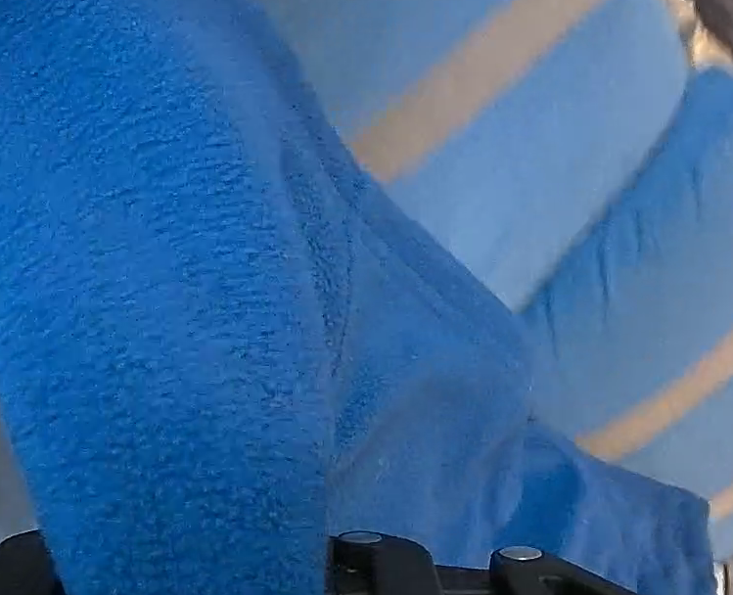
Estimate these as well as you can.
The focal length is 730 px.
The blue fleece garment near x=147, y=260 lies at roughly 3.0 in from the camera.
A straight line from the spot at pixel x=144, y=305 to the blue fleece garment near x=147, y=260 would be 0.2 in long.
The camera is separated from the spot at pixel x=116, y=484 by 2.9 in.
The estimated depth of the spot at pixel x=728, y=65 from the camera is 20.9 in.
Between the spot at pixel x=144, y=305 and the spot at pixel x=675, y=384, the object deeper in the scene is the spot at pixel x=675, y=384.
